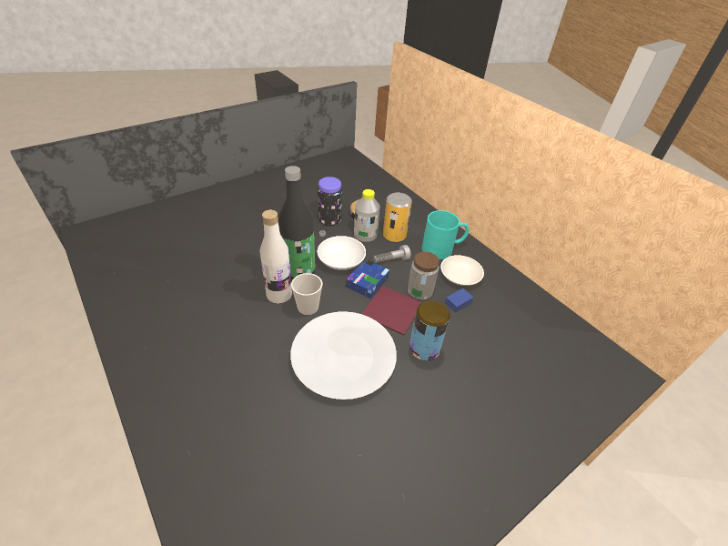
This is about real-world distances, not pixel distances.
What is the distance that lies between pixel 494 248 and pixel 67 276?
181.9cm

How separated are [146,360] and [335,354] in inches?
14.90

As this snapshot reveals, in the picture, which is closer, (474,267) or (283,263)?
(283,263)

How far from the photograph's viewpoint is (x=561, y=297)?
1.250 meters

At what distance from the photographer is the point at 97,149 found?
42.54 inches

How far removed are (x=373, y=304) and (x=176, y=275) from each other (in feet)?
1.589

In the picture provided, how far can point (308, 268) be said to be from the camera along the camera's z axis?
39.19 inches

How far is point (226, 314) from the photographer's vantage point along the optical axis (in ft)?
3.147

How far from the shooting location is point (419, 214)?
50.21 inches

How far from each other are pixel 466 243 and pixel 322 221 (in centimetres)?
40.5

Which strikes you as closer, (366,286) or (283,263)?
(283,263)

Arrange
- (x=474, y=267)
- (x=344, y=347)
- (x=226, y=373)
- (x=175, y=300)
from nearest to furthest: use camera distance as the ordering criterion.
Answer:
(x=226, y=373) < (x=344, y=347) < (x=175, y=300) < (x=474, y=267)

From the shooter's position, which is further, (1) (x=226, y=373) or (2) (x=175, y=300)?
(2) (x=175, y=300)

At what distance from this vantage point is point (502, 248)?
1368 millimetres

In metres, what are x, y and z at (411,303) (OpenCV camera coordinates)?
(0.112, 0.072, 1.008)

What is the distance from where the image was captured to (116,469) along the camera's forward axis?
133.0 cm

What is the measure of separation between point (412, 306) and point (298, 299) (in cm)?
26.6

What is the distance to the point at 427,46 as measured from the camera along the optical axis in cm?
220.1

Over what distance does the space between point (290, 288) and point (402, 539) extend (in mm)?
550

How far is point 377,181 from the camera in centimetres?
139.4

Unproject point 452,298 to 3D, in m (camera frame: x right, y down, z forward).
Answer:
(0.208, 0.061, 1.004)

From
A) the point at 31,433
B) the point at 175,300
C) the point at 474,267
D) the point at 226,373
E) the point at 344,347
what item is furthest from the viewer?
the point at 31,433

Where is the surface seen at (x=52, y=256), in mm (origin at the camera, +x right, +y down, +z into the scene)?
(-1450, -78, 1992)
